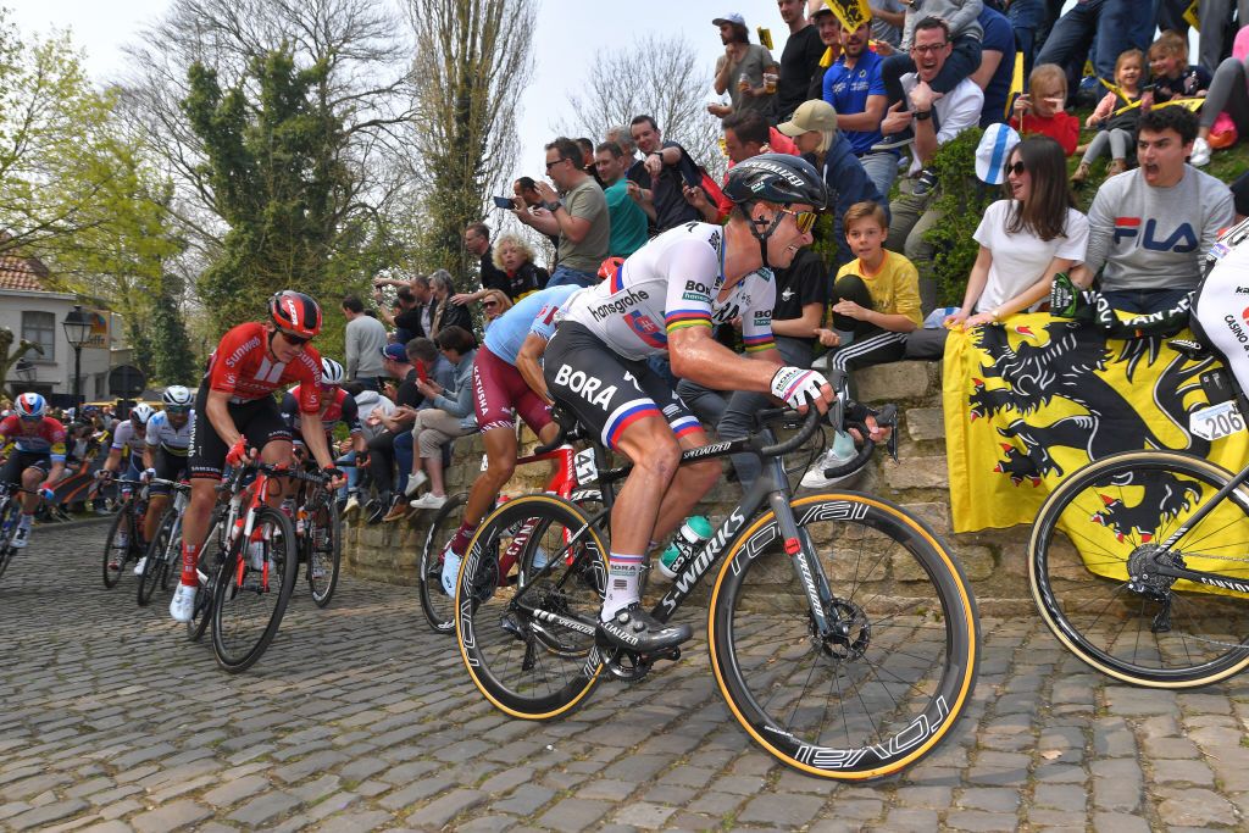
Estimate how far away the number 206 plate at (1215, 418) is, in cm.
437.5
